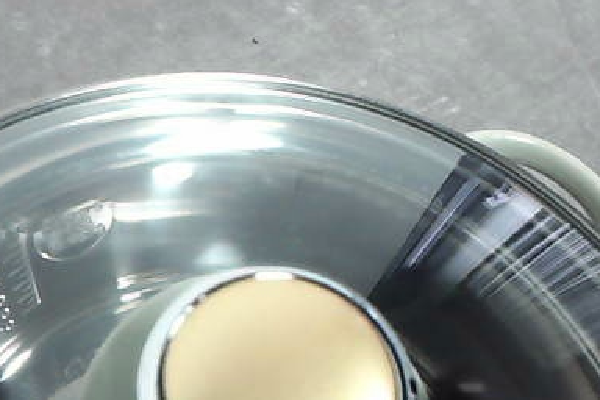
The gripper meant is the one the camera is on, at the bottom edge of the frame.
> How much further along its pointing direction must the tool tip go to reach the level of the lid @ (5, 250)? [mm] Digits only.
76
> How far must I translate sideways so my jaws align with the lid @ (5, 250)? [mm] Digits only. Positive means right.
-61
